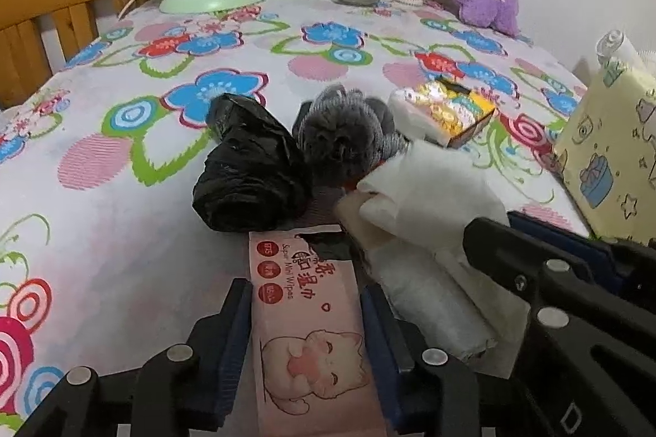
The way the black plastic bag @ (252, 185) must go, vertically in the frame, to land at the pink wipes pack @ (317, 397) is down.
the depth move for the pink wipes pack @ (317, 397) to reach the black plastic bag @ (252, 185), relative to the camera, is farther
